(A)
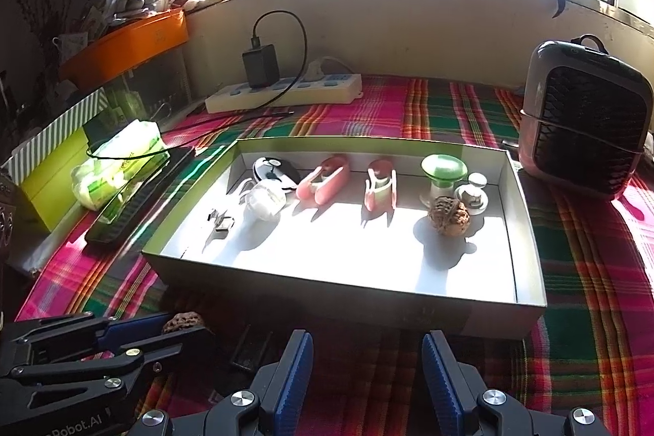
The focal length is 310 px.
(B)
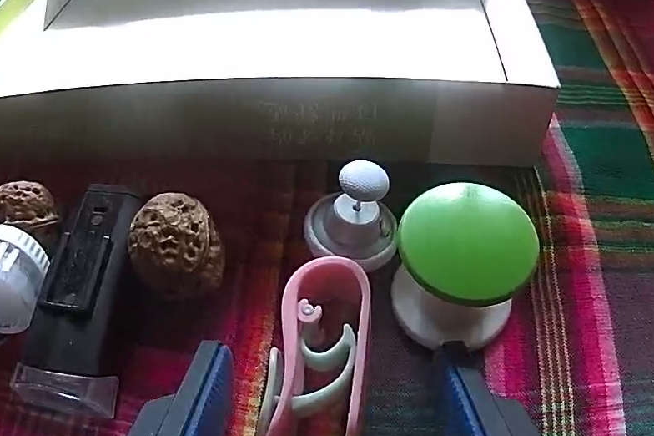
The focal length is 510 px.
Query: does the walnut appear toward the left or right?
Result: left
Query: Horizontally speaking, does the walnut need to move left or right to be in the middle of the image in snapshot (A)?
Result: left
